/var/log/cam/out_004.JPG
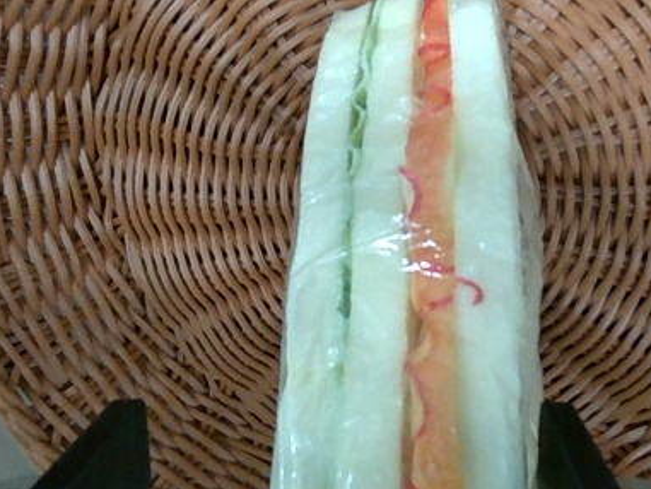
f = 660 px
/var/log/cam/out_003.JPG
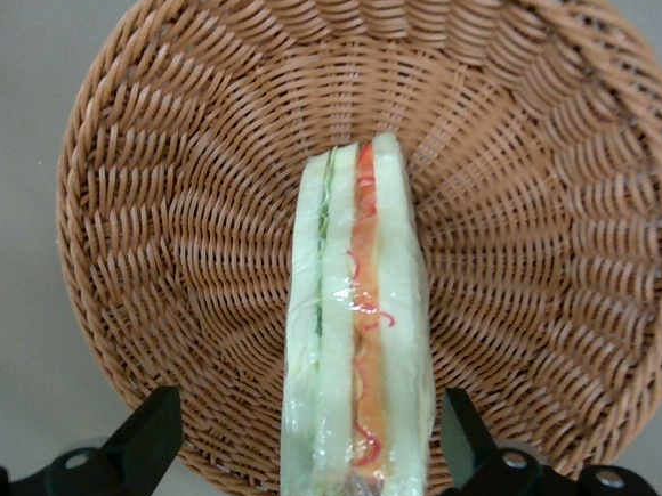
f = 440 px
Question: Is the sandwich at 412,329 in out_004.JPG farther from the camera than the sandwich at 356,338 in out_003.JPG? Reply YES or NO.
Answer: NO

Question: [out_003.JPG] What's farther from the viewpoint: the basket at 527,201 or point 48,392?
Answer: Point 48,392

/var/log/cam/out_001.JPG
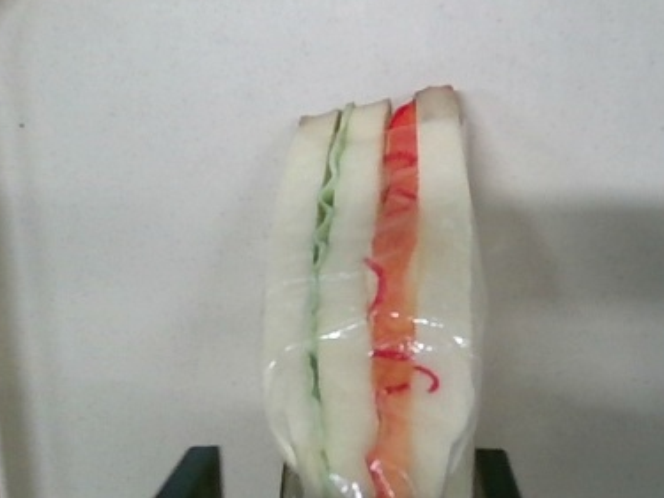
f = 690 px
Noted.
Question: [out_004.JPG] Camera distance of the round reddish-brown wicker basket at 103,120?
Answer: Roughly 23.4 cm

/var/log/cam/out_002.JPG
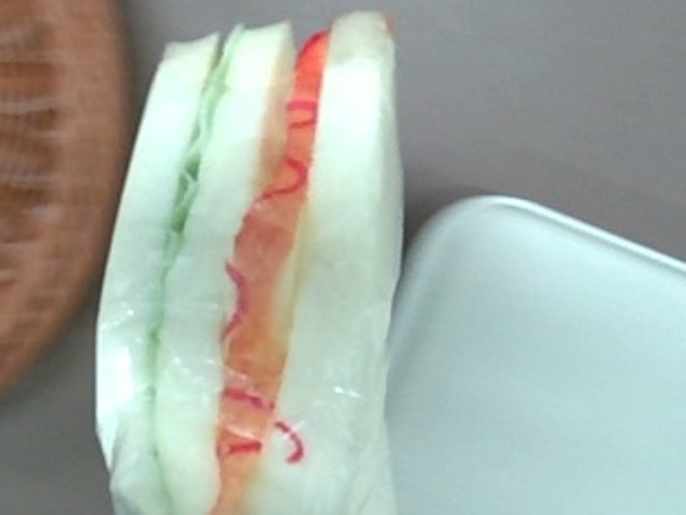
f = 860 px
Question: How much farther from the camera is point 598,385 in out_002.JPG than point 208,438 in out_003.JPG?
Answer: 11.1 cm

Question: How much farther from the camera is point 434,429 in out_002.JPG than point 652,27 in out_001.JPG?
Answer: 20.4 cm

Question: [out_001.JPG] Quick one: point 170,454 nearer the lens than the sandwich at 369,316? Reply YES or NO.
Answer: NO

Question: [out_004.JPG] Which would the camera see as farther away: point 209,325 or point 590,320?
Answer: Point 209,325

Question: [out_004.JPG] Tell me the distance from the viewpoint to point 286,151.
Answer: Roughly 22.1 cm

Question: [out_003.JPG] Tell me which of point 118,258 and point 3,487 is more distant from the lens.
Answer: Point 118,258

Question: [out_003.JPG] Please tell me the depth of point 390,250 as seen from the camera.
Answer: Roughly 17.3 cm

